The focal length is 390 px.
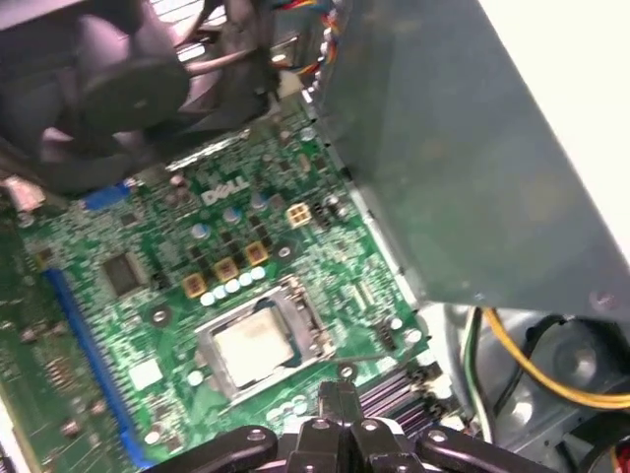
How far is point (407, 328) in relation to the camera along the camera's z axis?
224 mm

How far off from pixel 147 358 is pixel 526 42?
0.211m

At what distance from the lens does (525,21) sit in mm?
93

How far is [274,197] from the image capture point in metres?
0.219

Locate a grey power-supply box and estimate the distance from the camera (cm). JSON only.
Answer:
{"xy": [472, 148], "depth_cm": 12.1}

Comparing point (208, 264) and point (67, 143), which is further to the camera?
point (208, 264)

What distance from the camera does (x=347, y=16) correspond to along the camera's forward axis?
15.1cm

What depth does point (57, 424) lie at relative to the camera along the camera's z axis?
0.149m

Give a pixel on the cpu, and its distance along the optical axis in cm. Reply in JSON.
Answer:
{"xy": [253, 345], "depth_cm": 20.8}

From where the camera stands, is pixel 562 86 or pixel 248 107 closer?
pixel 562 86

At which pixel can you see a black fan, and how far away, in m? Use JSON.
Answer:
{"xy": [99, 80], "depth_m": 0.108}

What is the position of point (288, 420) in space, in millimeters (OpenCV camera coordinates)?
(-14, 97, 209)

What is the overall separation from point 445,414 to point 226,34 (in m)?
0.208

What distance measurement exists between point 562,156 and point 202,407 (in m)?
0.197

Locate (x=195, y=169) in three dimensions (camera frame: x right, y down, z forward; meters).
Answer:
(-0.068, -0.040, 0.221)

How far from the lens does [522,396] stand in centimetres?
23.6

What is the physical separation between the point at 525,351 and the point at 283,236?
6.49 inches

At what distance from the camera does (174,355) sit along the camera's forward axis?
8.17 inches

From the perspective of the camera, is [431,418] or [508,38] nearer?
[508,38]

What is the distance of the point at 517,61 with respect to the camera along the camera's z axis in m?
0.092

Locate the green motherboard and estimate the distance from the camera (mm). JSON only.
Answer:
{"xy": [129, 326], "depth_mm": 207}
